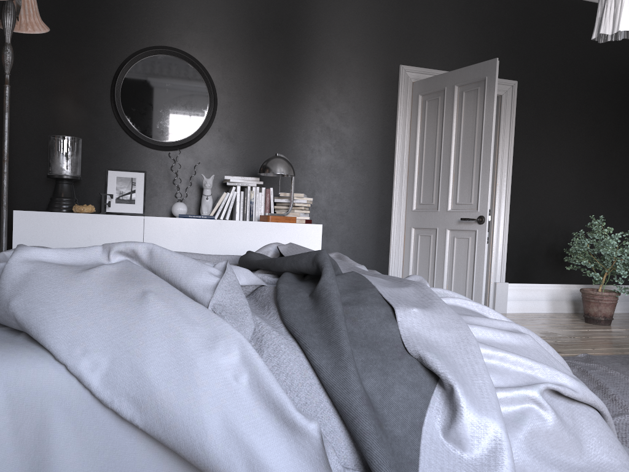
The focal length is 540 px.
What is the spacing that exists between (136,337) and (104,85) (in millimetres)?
4100

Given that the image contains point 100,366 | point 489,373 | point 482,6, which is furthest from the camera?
point 482,6

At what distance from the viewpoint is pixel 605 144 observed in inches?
248

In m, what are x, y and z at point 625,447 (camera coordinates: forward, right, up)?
(1.65, 0.94, -0.61)

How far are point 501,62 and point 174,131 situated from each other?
11.6 ft

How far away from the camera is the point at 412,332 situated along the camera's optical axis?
4.70 ft

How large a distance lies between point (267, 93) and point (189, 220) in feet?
5.15

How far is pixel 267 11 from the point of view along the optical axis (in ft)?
16.8

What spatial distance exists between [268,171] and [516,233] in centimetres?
305

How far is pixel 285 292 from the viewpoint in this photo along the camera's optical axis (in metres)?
1.55

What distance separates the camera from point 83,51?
4.70 metres

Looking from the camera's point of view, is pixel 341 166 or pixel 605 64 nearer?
pixel 341 166

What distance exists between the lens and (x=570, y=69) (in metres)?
6.10

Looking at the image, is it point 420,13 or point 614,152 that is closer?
point 420,13

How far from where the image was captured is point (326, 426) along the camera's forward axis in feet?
4.07

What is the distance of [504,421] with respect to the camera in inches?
49.9

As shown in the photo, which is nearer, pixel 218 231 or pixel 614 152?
pixel 218 231

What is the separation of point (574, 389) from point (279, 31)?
14.9 ft

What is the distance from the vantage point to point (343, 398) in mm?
1230

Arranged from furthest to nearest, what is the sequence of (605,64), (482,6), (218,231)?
(605,64)
(482,6)
(218,231)

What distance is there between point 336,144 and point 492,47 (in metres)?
2.06

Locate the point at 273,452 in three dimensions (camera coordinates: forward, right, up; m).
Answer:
(1.17, -0.09, -0.44)

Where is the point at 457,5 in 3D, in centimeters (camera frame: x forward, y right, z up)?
(567, 149, 251)
